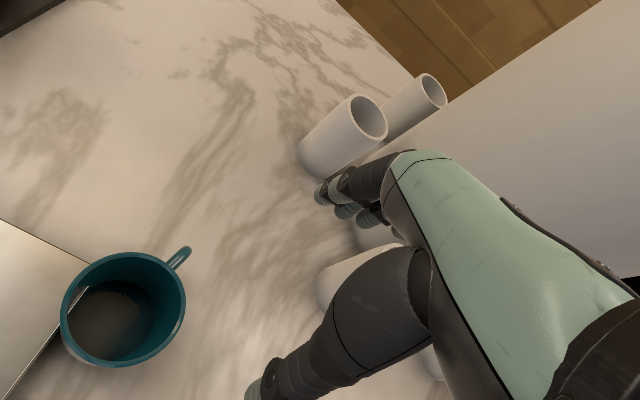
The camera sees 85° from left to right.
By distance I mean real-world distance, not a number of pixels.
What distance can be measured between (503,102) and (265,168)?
317 millimetres

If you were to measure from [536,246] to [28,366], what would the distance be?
36.5 cm

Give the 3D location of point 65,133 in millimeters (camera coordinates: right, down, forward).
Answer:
(-275, -72, 378)

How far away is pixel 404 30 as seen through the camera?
1.527 meters

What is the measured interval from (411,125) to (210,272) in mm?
455

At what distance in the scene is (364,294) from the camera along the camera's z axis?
101 millimetres

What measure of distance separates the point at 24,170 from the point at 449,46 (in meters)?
1.588

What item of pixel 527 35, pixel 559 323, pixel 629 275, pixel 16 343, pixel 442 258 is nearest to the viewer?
pixel 559 323

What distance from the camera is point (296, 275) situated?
1.575ft

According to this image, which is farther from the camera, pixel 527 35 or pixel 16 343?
pixel 527 35

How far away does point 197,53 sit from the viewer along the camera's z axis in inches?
20.52

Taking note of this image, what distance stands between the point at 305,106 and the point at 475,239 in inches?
22.15

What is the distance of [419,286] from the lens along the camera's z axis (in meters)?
0.093

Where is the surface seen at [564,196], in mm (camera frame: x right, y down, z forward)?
(235, -3, 337)

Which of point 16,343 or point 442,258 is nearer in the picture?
point 442,258

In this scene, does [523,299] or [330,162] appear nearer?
[523,299]

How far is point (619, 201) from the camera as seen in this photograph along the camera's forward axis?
1.020 ft

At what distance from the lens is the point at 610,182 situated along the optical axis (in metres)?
0.310

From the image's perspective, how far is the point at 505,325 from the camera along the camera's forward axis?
0.227 feet

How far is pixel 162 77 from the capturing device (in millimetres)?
472

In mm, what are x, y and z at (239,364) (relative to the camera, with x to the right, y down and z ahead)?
(-91, 185, 395)

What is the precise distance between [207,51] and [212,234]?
0.290 m

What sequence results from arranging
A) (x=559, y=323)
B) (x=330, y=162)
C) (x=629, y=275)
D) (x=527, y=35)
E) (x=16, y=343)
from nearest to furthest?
1. (x=559, y=323)
2. (x=16, y=343)
3. (x=629, y=275)
4. (x=330, y=162)
5. (x=527, y=35)
